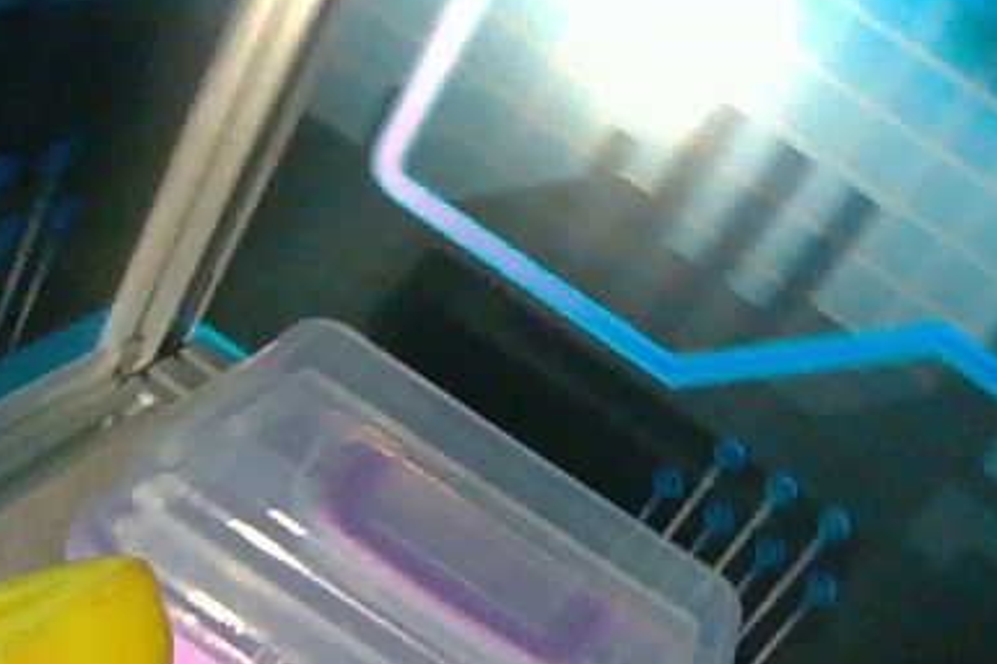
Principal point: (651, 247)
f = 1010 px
Query: Quick one: the purple handle relative to the gripper fingertips, in inches, axes x right, y up, z forward?
Result: [-1.5, -4.9, 12.0]
Query: Could you work out the 3D offset from the gripper's fingertips to the lid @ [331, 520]? Three numbers please, in inches, along the camera axes: x right, y up, z forward.
Result: [-4.9, -2.8, 11.5]
